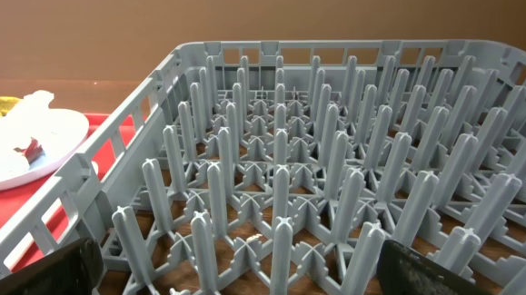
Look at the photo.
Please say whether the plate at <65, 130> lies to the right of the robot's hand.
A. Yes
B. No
B.
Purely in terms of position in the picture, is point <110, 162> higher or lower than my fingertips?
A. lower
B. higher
B.
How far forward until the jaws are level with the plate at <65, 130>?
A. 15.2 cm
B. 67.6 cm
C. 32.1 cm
C.
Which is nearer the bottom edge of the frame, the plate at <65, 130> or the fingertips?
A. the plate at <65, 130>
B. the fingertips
B.
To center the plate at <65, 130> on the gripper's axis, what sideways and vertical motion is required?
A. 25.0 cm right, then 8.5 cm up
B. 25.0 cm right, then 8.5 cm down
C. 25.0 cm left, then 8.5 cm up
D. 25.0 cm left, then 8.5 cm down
D.
